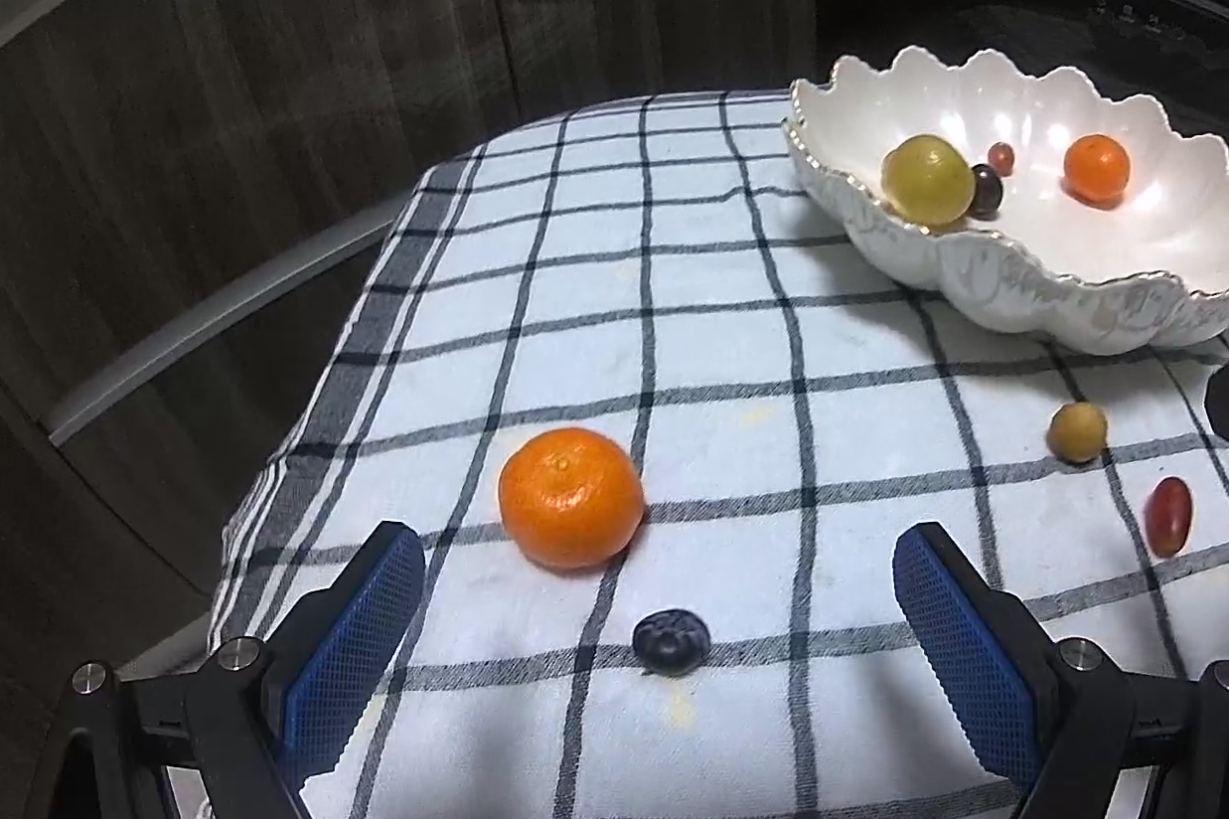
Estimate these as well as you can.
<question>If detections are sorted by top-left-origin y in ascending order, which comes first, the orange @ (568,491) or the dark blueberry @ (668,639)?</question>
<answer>The orange.</answer>
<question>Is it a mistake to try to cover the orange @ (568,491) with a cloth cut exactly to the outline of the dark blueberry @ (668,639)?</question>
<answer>Yes.</answer>
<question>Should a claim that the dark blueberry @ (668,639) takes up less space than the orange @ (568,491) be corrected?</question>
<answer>No.</answer>
